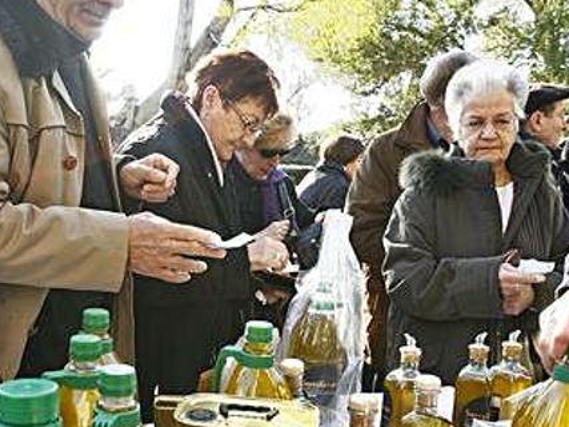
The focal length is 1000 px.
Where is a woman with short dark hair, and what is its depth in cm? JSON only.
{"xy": [204, 206], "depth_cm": 221.7}
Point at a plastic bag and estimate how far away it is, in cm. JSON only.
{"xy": [328, 326], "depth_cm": 176.8}
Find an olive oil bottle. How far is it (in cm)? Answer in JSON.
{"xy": [473, 388], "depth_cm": 159.7}
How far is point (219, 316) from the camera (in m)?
2.197
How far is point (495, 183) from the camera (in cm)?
225.7
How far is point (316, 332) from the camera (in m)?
1.766
